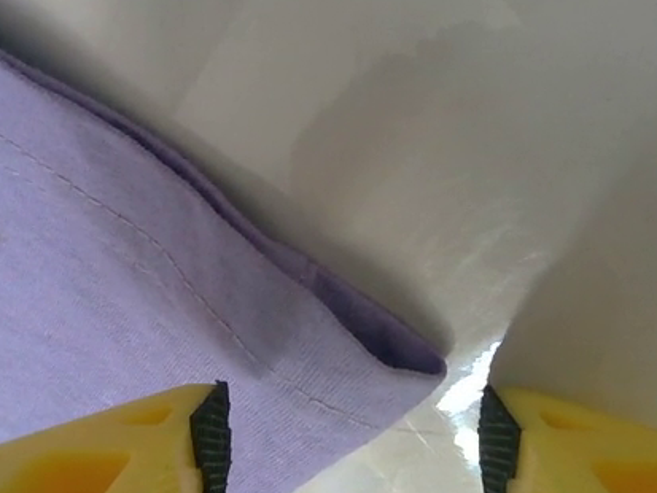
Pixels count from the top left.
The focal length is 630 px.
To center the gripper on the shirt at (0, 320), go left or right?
left
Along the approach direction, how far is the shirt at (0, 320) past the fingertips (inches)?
1.1 in
